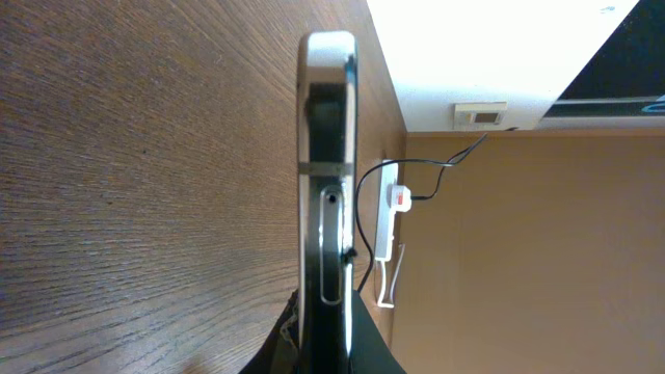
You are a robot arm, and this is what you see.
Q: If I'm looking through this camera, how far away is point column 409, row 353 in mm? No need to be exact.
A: 983 mm
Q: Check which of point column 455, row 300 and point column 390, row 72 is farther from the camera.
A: Point column 455, row 300
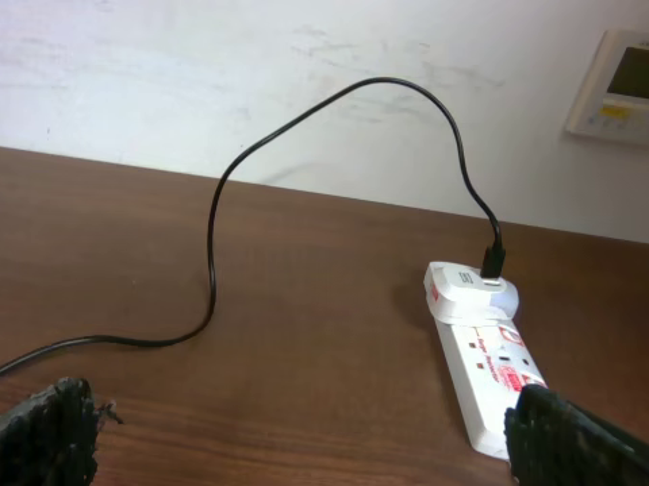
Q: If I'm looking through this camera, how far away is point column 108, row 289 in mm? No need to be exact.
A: 371 mm
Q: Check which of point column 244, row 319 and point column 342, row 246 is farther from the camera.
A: Point column 342, row 246
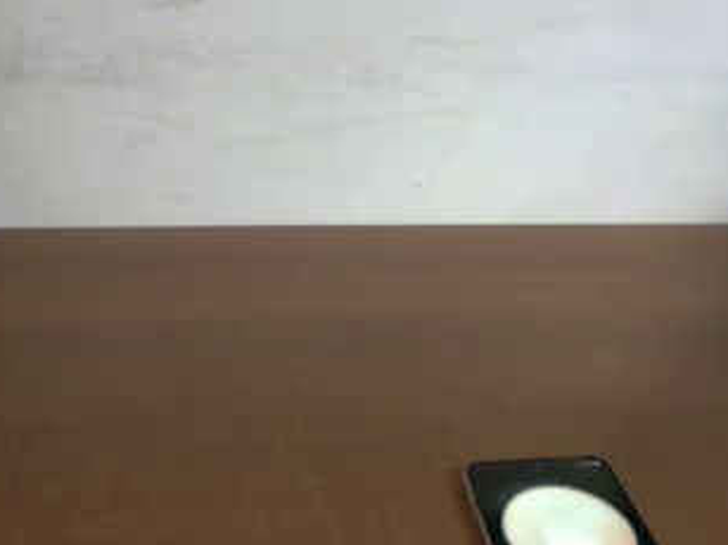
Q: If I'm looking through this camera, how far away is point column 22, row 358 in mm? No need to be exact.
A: 429 mm
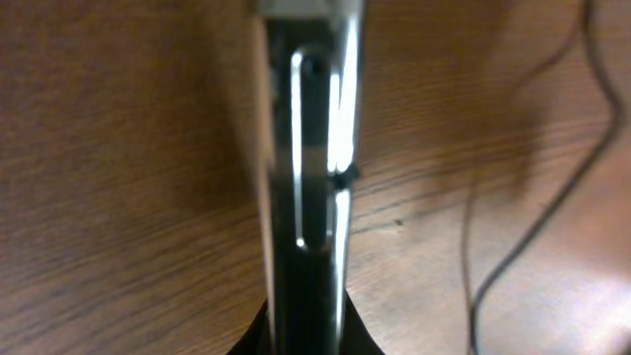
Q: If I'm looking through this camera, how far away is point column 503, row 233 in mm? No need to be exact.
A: 224 mm
